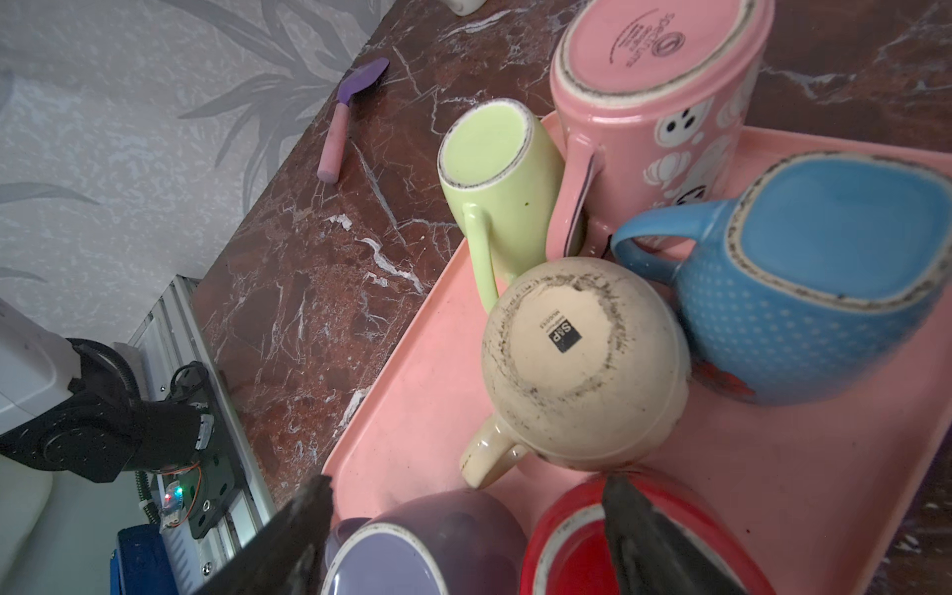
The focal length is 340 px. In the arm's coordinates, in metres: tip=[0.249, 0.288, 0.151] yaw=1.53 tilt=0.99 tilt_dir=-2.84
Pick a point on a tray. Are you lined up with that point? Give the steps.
Tray: at (808, 476)
Going straight down, the gripper lands at: (565, 477)
Gap right in the picture ≈ 0.114 m
Gap up in the picture ≈ 0.001 m
Picture right, in the arm's axes = (cos(yaw), sin(yaw)) = (cos(1.53), sin(1.53)) = (0.041, 0.999)
Picture up, in the arm's axes = (-sin(yaw), cos(yaw)) = (-0.999, 0.041)
Move = gap right * picture right + gap up * picture up = 0.114 * (0.041, 0.999) + 0.001 * (-0.999, 0.041) = (0.004, 0.114) m
Goal = tip + move = (0.249, 0.288) + (0.004, 0.114) = (0.253, 0.402) m
Distance to move = sqrt(0.004^2 + 0.114^2) = 0.114 m
Lined up (within 0.02 m)? 0.114 >= 0.02, so no
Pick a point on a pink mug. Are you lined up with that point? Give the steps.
Pink mug: at (652, 77)
Going straight down, the gripper lands at: (565, 477)
Gap right in the picture ≈ 0.079 m
Gap up in the picture ≈ 0.139 m
Picture right, in the arm's axes = (cos(yaw), sin(yaw)) = (cos(1.53), sin(1.53)) = (0.041, 0.999)
Picture up, in the arm's axes = (-sin(yaw), cos(yaw)) = (-0.999, 0.041)
Move = gap right * picture right + gap up * picture up = 0.079 * (0.041, 0.999) + 0.139 * (-0.999, 0.041) = (-0.136, 0.085) m
Goal = tip + move = (0.249, 0.288) + (-0.136, 0.085) = (0.113, 0.373) m
Distance to move = sqrt((-0.136)^2 + 0.085^2) = 0.160 m
Lined up (within 0.02 m)? 0.160 >= 0.02, so no
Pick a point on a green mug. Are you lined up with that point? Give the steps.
Green mug: at (500, 164)
Going straight down, the gripper lands at: (565, 477)
Gap right in the picture ≈ 0.008 m, ignoring height (the point only appears left of the landing spot because of the viewpoint)
Gap up in the picture ≈ 0.140 m
Picture right, in the arm's axes = (cos(yaw), sin(yaw)) = (cos(1.53), sin(1.53)) = (0.041, 0.999)
Picture up, in the arm's axes = (-sin(yaw), cos(yaw)) = (-0.999, 0.041)
Move = gap right * picture right + gap up * picture up = 0.008 * (0.041, 0.999) + 0.140 * (-0.999, 0.041) = (-0.140, 0.014) m
Goal = tip + move = (0.249, 0.288) + (-0.140, 0.014) = (0.109, 0.302) m
Distance to move = sqrt((-0.140)^2 + 0.014^2) = 0.141 m
Lined up (within 0.02 m)? 0.141 >= 0.02, so no
